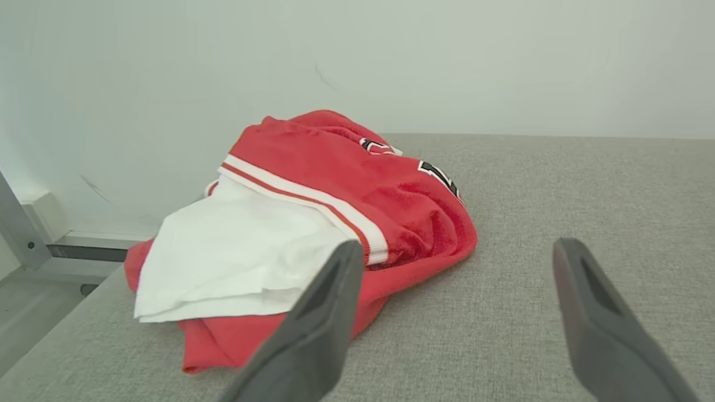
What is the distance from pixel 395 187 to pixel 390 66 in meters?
0.390

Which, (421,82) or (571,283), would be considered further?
(421,82)

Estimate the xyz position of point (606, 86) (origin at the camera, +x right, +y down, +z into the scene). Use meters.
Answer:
(0.321, -0.153, 0.564)

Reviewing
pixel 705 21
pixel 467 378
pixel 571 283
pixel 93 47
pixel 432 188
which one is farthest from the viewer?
pixel 93 47

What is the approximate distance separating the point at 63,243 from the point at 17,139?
191 millimetres

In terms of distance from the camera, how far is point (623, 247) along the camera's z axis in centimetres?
26.5

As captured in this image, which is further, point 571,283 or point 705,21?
point 705,21

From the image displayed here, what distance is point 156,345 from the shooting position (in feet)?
0.935

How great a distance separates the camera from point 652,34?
0.522 metres

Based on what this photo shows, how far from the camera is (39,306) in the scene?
3.024ft

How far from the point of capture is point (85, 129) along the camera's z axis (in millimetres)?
851

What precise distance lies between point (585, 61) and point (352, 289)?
1.905 feet

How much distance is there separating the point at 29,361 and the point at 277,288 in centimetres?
17.9

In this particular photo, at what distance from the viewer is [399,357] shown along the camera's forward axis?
0.760 ft

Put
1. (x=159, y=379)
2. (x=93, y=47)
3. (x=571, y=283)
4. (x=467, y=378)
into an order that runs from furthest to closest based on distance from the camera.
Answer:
(x=93, y=47)
(x=159, y=379)
(x=467, y=378)
(x=571, y=283)

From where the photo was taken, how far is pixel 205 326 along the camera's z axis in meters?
0.253

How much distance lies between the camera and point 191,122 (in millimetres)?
783

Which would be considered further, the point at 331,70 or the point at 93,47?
the point at 93,47

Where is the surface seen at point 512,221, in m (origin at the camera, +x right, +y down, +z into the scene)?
(0.107, 0.013, 0.309)

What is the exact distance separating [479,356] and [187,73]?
0.658 metres

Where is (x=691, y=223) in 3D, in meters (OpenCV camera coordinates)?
(0.222, 0.014, 0.272)

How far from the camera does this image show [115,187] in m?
0.892

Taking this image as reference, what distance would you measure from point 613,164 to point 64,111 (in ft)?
2.755
